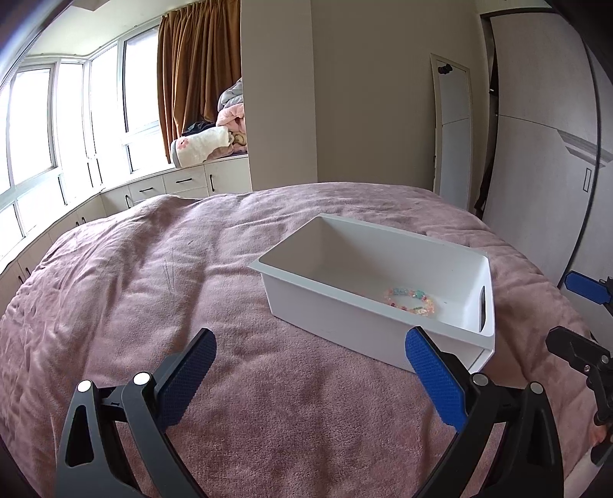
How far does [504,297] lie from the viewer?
0.299 metres

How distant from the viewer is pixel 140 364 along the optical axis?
0.232 metres

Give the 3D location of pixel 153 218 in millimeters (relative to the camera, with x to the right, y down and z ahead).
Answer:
(-453, -132, 566)

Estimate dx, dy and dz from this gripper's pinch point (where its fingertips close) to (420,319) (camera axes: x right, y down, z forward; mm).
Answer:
(101, 16, 62)

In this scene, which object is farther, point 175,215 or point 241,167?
point 241,167

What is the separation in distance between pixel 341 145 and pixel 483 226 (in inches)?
38.42

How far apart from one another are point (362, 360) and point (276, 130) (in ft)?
3.941

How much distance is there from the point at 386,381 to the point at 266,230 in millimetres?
419

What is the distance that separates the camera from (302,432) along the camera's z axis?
19.7 centimetres

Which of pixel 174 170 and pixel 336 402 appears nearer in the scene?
pixel 336 402

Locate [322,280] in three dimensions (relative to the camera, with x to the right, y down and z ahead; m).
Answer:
(0.022, 0.029, 0.400)

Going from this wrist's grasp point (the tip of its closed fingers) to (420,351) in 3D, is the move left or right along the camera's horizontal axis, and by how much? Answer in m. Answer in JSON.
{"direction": "right", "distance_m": 0.051}

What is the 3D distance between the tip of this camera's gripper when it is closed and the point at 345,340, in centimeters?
16.5

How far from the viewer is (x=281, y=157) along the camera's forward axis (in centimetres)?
119.3

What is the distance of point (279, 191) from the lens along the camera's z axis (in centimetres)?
78.1

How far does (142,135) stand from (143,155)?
224 mm

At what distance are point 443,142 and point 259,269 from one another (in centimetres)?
177.3

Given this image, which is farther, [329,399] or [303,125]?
[303,125]

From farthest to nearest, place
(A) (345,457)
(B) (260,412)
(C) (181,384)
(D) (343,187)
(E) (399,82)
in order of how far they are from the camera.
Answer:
(E) (399,82) → (D) (343,187) → (B) (260,412) → (A) (345,457) → (C) (181,384)

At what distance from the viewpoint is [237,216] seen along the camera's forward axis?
0.619 metres

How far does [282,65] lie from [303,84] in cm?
15.7

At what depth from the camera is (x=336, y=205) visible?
62.5cm

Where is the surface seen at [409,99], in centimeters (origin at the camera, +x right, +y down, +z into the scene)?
(62.8, -102.6, 110.3)

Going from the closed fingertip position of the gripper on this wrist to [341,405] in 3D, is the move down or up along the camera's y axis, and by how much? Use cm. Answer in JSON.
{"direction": "down", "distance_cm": 12.0}

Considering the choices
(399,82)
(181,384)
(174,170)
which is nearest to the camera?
(181,384)

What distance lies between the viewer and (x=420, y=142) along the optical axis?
1.266 meters

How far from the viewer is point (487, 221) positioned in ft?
4.927
